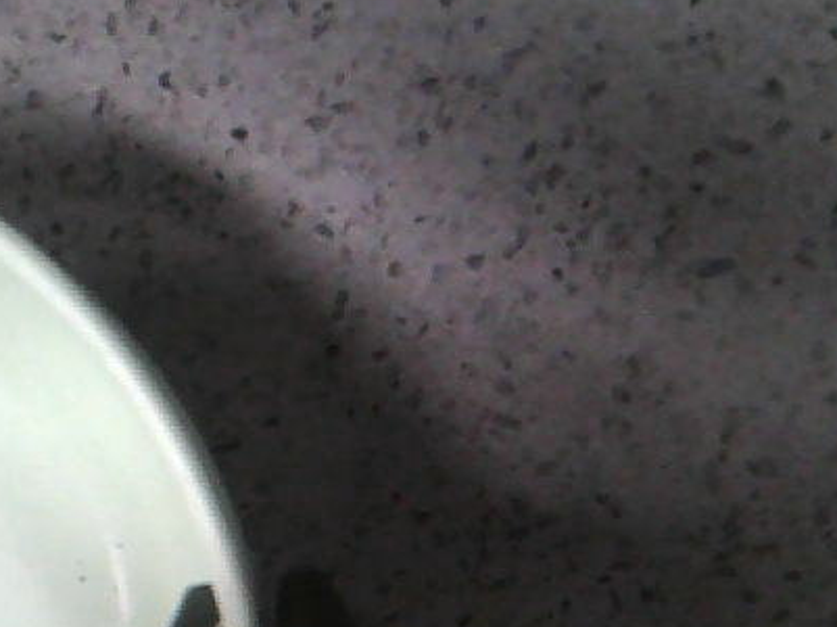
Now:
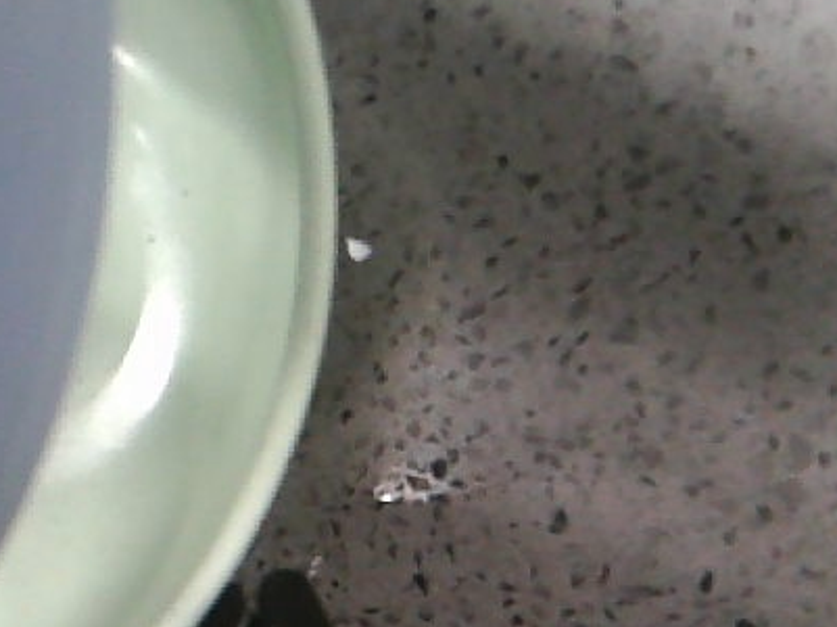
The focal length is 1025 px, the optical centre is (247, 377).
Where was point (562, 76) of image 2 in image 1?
[452, 435]
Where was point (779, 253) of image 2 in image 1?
[641, 623]
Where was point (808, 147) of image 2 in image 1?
[672, 529]
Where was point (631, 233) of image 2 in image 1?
[510, 589]
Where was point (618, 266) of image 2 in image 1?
[498, 618]
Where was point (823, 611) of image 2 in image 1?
out of view
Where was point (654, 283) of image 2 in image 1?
out of view
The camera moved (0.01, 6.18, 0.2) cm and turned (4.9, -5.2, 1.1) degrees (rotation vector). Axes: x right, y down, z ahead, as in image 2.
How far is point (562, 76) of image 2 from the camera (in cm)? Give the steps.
Same point in image 1: (452, 435)
Lens distortion: small
Corrected for the turn = (452, 435) rotated by (-4.9, 5.2, -1.1) degrees = (555, 521)
Parallax in y = 521 − 76 = 445 px
Pixels from centre = 521 − 377 = 144 px
Depth = (focal length × move down − pixels from centre × move ahead) ÷ parallax = (1025 × 6.18 − 144 × 0.2) ÷ 445 = (6334.5 − 28.8) ÷ 445 = 6305.7 ÷ 445 = 14.2 cm
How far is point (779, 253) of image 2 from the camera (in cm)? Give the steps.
Same point in image 1: (641, 623)
Lens distortion: small
Corrected for the turn = (641, 623) rotated by (-4.9, 5.2, -1.1) degrees = (770, 721)
Parallax in y = 721 − 253 = 468 px
Pixels from centre = 721 − 377 = 344 px
Depth = (focal length × move down − pixels from centre × move ahead) ÷ parallax = (1025 × 6.18 − 344 × 0.2) ÷ 468 = (6334.5 − 68.8) ÷ 468 = 6265.7 ÷ 468 = 13.4 cm
